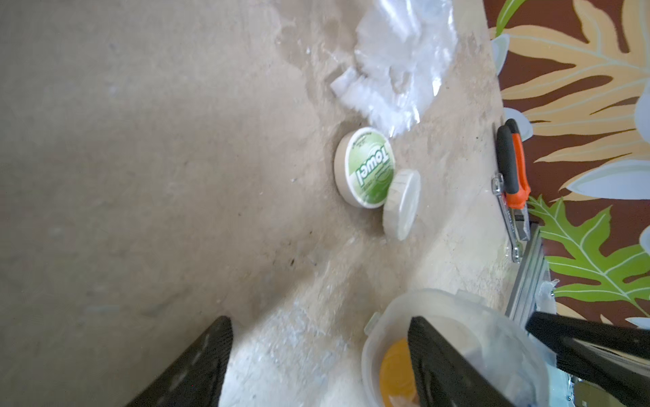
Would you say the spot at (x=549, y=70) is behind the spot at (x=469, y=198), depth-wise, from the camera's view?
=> yes
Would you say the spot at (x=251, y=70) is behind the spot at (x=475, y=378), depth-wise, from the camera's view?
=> yes
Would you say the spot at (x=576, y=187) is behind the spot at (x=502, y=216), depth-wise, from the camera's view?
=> yes
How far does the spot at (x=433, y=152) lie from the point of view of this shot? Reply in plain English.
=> It's 20 centimetres away.
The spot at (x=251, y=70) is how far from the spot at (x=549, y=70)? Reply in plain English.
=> approx 43 centimetres
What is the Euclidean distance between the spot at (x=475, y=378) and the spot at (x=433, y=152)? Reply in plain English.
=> Looks like 17 centimetres.
